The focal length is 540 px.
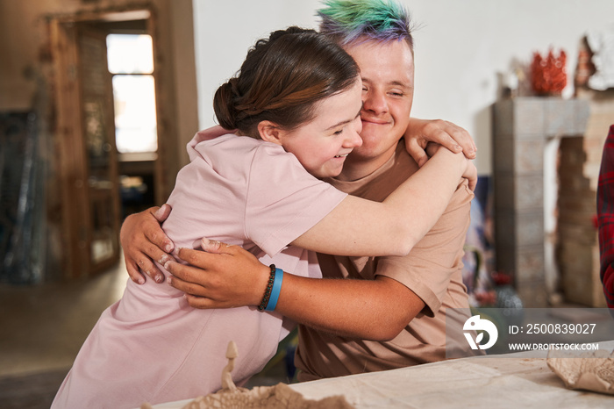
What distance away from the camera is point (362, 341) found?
1354mm

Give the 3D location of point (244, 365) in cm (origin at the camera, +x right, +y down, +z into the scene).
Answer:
(-13, 34, 116)

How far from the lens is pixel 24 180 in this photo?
19.7 ft

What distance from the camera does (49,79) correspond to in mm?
6184

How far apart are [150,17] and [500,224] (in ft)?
12.8

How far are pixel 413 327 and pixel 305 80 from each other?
25.7 inches

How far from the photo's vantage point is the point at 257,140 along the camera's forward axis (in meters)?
1.20

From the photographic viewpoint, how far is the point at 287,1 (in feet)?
12.7

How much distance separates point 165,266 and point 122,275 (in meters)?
5.70

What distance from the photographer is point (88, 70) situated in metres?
6.57

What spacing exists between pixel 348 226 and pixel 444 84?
12.6 feet

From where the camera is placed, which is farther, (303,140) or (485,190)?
(485,190)

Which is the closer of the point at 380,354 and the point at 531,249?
the point at 380,354

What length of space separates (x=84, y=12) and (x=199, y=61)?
10.3 feet

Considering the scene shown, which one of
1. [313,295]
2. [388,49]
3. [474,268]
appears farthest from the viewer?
[474,268]

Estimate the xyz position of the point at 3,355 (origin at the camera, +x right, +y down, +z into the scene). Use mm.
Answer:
(-2245, 1111, 4023)

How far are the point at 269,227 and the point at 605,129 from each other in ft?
16.0

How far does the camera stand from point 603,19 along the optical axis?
497 cm

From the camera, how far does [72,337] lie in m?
4.30

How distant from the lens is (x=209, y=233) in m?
1.15

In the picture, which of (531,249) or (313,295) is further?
(531,249)

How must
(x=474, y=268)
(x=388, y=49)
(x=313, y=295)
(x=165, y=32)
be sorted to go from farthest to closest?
(x=165, y=32) > (x=474, y=268) > (x=388, y=49) > (x=313, y=295)

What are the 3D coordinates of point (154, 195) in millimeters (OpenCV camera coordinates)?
(-2718, -164, 9727)
